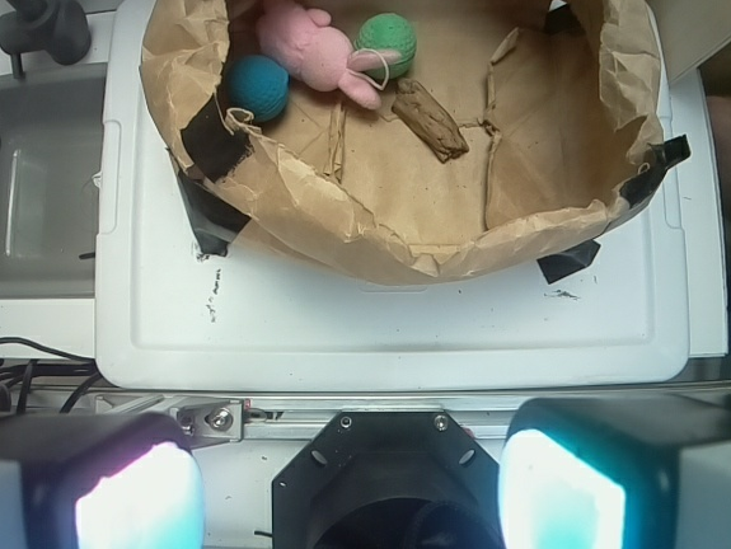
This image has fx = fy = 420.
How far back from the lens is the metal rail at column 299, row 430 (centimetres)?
About 27.0 cm.
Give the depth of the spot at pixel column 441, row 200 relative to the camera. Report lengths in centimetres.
About 29.0 cm.
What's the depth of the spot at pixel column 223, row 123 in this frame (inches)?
About 6.2 in.
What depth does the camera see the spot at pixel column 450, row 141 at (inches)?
About 11.1 in.
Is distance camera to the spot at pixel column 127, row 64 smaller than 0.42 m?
Yes.
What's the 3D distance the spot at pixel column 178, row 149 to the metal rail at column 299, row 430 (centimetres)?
About 18.7 cm.
